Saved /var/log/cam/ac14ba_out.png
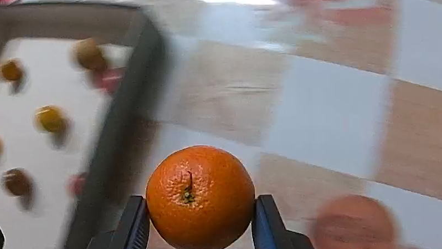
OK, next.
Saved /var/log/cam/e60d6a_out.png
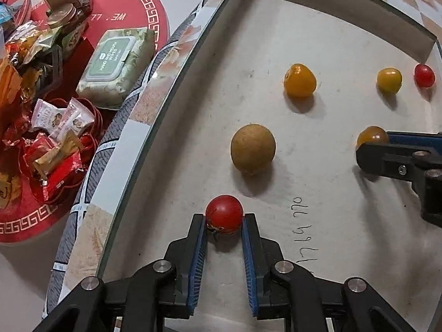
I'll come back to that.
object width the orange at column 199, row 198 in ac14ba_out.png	3.6 cm
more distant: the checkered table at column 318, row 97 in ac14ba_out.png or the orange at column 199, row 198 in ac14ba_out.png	The checkered table
